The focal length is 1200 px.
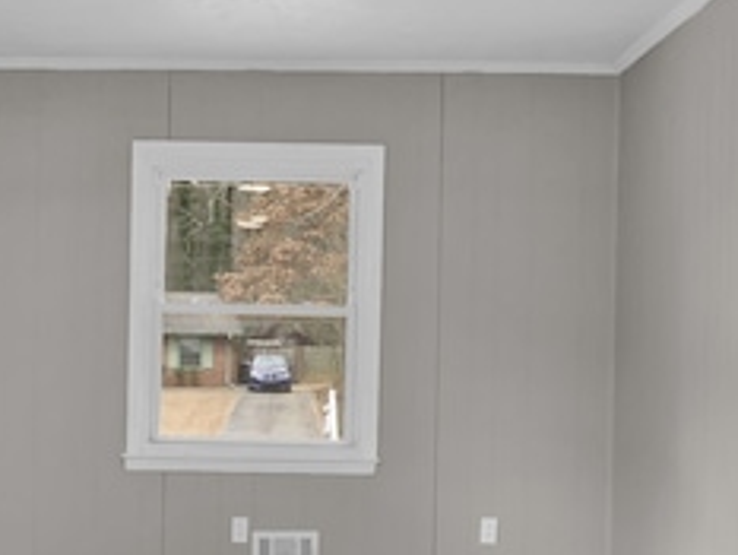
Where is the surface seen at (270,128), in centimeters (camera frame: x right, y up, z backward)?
(-47, 69, -569)

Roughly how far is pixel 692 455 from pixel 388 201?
6.12ft

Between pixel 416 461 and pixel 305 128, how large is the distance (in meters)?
1.64

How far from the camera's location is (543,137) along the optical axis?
5.80 metres

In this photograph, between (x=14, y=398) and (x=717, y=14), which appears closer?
(x=717, y=14)

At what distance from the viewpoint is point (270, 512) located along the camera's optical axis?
557cm

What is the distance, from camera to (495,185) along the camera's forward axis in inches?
227

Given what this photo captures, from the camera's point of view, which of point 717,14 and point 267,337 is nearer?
point 717,14

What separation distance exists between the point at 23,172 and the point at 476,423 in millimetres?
2427

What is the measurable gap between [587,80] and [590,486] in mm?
1892

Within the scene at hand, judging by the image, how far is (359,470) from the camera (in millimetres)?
5586

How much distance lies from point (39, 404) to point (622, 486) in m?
2.72

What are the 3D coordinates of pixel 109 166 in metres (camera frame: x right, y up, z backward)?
(-1.23, 0.52, -5.63)

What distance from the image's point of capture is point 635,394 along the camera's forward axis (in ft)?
17.7

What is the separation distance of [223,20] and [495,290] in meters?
1.78

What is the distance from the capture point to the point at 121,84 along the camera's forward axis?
5666mm

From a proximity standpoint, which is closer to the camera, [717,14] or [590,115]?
[717,14]

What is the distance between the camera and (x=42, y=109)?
18.4 feet

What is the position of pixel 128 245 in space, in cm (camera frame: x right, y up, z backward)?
(-113, 15, -560)

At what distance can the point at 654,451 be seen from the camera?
510 cm

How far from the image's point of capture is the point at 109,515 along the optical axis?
549cm
